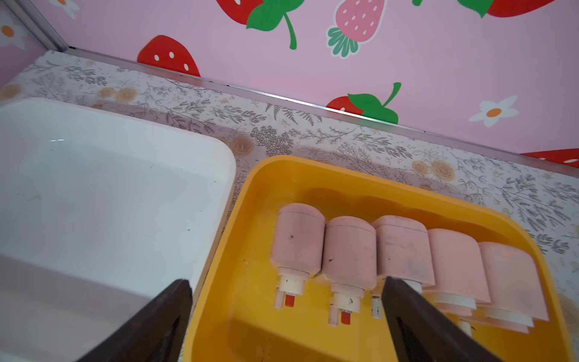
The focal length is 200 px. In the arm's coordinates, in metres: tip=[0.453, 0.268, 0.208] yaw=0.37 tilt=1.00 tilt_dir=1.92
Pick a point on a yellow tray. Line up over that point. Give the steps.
Yellow tray: at (238, 329)
Going straight down, the gripper lands at: (282, 302)
Error right in the image ≈ -0.051 m
Error up in the image ≈ -0.026 m
Image right, in the arm's axes = (cos(yaw), sin(yaw)) = (cos(0.37), sin(0.37)) = (0.932, 0.362)
Image up, in the arm's axes = (-sin(yaw), cos(yaw)) = (-0.362, 0.932)
Move = error right * image right + error up * image up = -0.051 * (0.932, 0.362) + (-0.026) * (-0.362, 0.932) = (-0.038, -0.043) m
Target = tip + move = (0.453, 0.268) + (-0.038, -0.043) = (0.415, 0.225) m
Distance to move = sqrt((-0.038)^2 + (-0.043)^2) = 0.057 m
Lined up before moving (within 0.02 m)? 0.057 >= 0.02, so no
